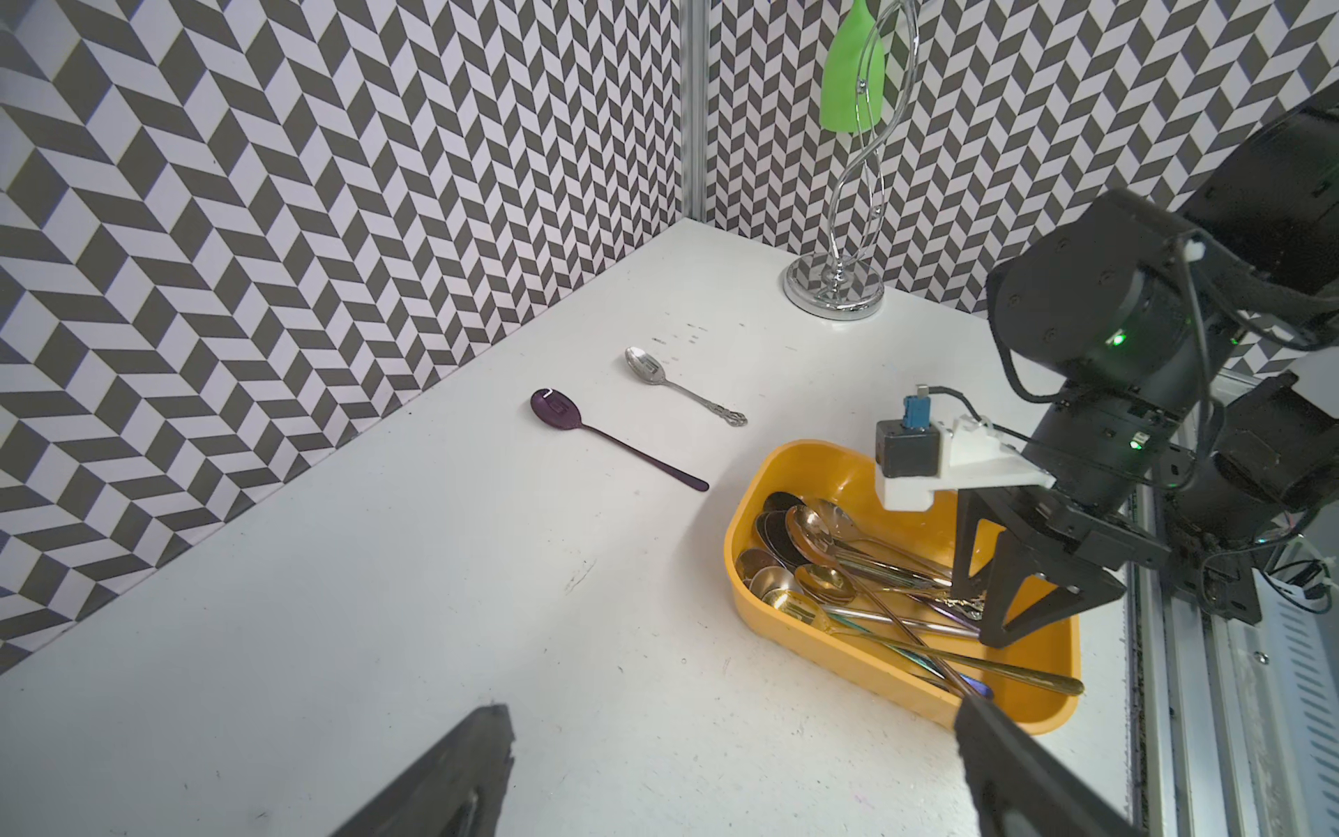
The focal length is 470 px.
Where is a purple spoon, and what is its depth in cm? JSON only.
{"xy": [551, 405], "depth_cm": 50.2}
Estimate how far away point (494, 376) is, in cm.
55.8
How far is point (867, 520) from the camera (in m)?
0.428
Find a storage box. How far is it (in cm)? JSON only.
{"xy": [811, 469], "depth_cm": 42.9}
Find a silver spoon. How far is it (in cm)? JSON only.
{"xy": [648, 370], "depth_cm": 54.5}
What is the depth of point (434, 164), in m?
0.467
